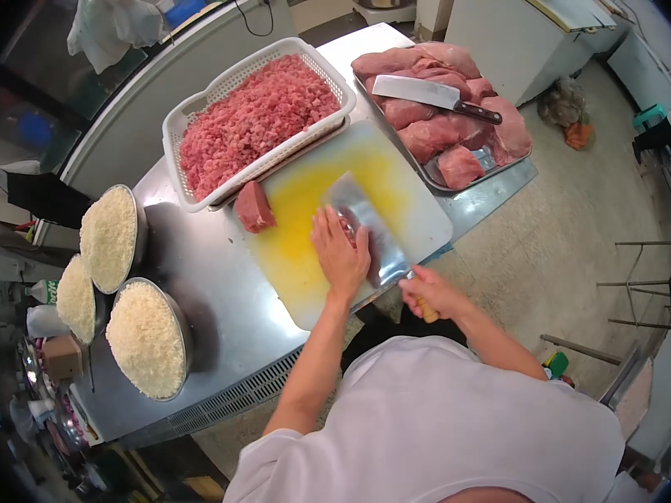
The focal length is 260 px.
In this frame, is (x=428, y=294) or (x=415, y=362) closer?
(x=415, y=362)

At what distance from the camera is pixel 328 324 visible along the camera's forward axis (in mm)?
441

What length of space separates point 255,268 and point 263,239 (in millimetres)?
75

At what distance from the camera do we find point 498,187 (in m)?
0.520

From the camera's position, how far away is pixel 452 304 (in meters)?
0.411

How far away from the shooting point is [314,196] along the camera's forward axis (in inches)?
21.47

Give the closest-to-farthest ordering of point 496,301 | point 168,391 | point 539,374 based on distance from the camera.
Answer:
point 539,374 < point 168,391 < point 496,301

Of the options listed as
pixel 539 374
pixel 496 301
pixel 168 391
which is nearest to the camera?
pixel 539 374

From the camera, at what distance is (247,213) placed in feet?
1.644

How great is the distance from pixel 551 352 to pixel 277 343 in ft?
4.947

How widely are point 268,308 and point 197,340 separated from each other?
0.238 m

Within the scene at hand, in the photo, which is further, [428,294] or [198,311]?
[198,311]

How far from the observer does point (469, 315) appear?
398 millimetres

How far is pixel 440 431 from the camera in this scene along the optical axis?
0.620 feet

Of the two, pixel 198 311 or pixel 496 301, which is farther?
pixel 496 301

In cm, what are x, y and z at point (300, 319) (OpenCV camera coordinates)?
(-7.3, 14.1, 52.3)

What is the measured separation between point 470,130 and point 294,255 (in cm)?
49.0

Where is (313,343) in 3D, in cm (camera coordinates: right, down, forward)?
(-3.8, 15.8, 42.6)

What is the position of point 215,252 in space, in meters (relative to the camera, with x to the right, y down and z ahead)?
(-0.304, 0.002, 0.604)

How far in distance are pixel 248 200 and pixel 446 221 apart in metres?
0.415

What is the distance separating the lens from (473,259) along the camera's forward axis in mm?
1363

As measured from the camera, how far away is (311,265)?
20.85 inches

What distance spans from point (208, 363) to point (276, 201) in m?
0.459
